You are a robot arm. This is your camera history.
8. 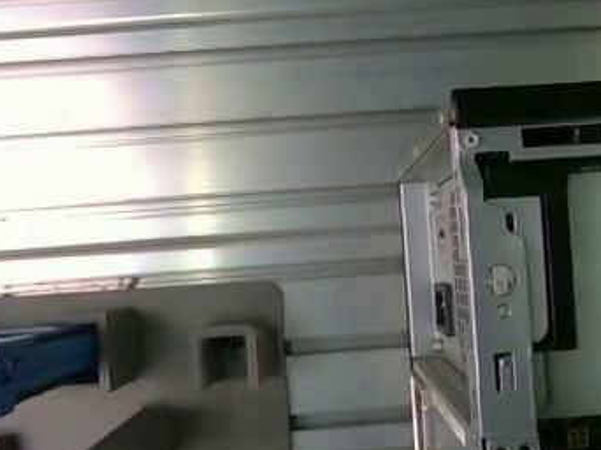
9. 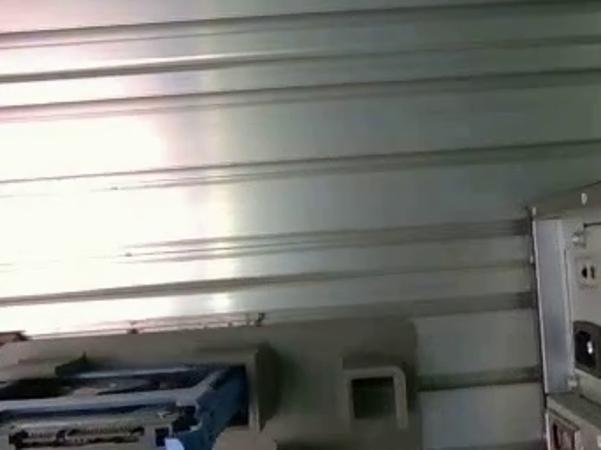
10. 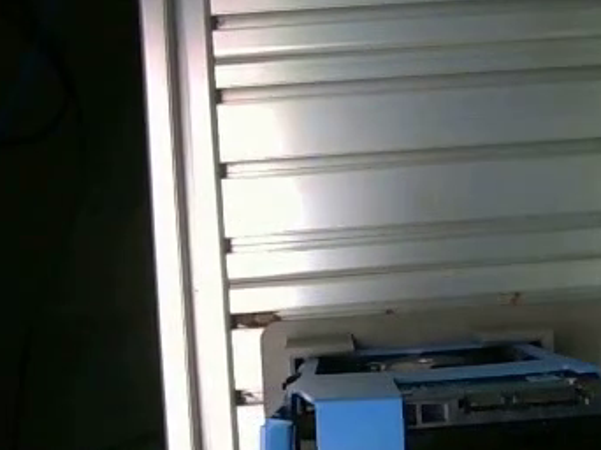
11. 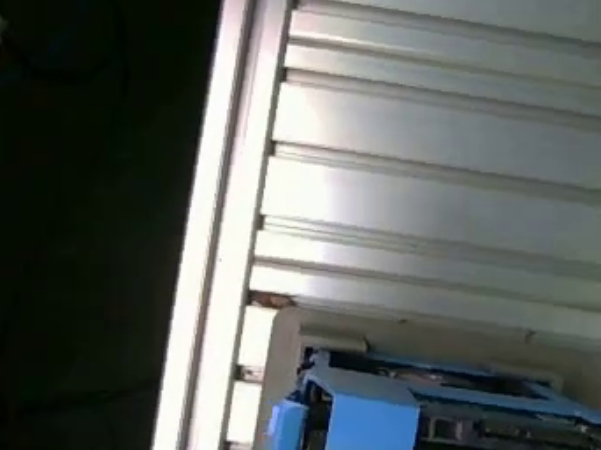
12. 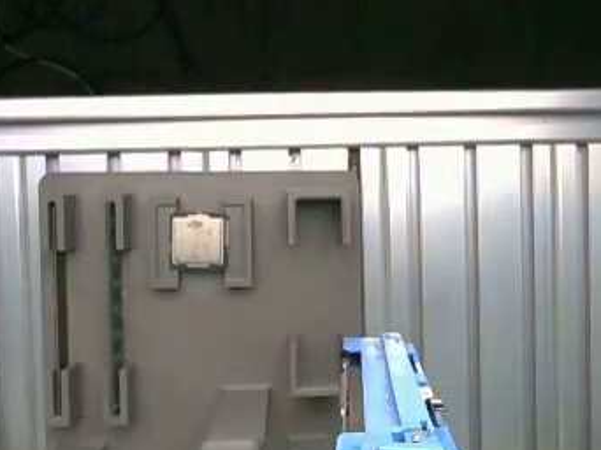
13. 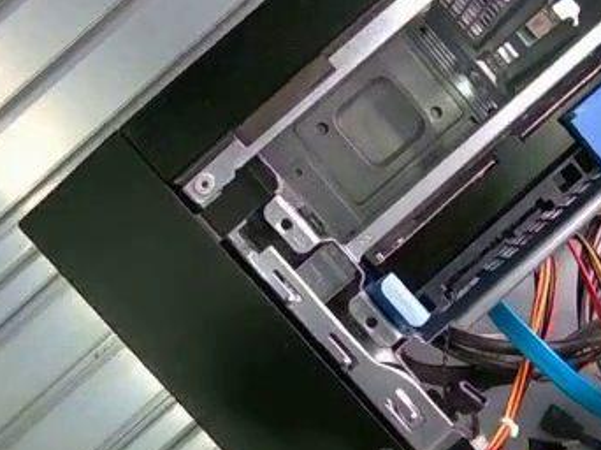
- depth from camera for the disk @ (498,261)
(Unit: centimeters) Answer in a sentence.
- The range from the camera to the disk @ (498,261) is 20.5 cm.
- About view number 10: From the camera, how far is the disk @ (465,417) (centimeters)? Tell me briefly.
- The disk @ (465,417) sits 20.7 cm from the camera.
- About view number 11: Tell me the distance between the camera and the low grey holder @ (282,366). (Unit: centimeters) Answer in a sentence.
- Looking through the camera, the low grey holder @ (282,366) is about 35.6 cm away.
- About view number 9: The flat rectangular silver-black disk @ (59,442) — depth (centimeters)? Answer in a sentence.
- From the lens, the flat rectangular silver-black disk @ (59,442) is about 21.8 cm away.
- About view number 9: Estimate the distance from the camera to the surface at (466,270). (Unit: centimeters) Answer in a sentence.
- By my estimate, the surface at (466,270) is 36.7 cm from the camera.
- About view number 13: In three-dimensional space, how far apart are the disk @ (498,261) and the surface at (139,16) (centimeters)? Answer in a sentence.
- The disk @ (498,261) and the surface at (139,16) sit about 23.4 cm from each other.
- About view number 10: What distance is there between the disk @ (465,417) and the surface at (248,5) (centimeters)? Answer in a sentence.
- As the crow flies, the disk @ (465,417) to the surface at (248,5) is 25.5 cm.
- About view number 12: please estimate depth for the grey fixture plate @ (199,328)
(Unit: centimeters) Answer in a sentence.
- Seen from the camera, the grey fixture plate @ (199,328) lies at a depth of 46.2 cm.
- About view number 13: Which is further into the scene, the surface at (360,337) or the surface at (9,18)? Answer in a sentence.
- Of the surface at (360,337) and the surface at (9,18), the more remote from the camera is the surface at (9,18).
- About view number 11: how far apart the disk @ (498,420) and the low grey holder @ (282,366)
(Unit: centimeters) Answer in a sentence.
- Measured in 3D, the distance from the disk @ (498,420) to the low grey holder @ (282,366) is 16.1 cm.
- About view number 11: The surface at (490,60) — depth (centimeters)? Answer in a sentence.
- Seen from the camera, the surface at (490,60) lies at a depth of 36.8 cm.
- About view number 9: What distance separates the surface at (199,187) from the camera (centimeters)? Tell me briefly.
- The surface at (199,187) is at a depth of 37.6 cm.
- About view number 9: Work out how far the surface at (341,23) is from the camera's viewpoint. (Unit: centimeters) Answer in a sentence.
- The z-distance from the camera to the surface at (341,23) is 37.7 cm.
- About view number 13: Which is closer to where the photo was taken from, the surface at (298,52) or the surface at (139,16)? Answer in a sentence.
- Measured from the camera, the closer of the surface at (298,52) and the surface at (139,16) is the surface at (298,52).
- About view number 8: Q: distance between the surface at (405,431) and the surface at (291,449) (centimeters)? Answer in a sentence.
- Measured in 3D, the distance from the surface at (405,431) to the surface at (291,449) is 6.1 cm.
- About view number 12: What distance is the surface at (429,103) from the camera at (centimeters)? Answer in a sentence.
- The surface at (429,103) lies at roughly 46.9 cm from the camera.
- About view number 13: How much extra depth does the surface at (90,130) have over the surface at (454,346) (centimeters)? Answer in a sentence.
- The surface at (90,130) sits deeper in the scene than the surface at (454,346), by 7.5 cm.
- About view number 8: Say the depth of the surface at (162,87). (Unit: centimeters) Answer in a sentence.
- The image puts the surface at (162,87) at a depth of 38.2 cm.
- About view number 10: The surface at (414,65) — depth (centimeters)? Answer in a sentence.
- The estimated depth of the surface at (414,65) from the camera is 36.9 cm.
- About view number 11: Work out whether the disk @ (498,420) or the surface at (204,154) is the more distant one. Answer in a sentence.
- Between the surface at (204,154) and the disk @ (498,420), the one that lies farther from the camera is the surface at (204,154).
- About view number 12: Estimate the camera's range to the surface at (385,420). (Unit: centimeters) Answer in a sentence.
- Relative to the camera, the surface at (385,420) sits at a depth of 15.8 cm.
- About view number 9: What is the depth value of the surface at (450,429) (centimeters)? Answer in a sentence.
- The estimated depth of the surface at (450,429) from the camera is 36.3 cm.
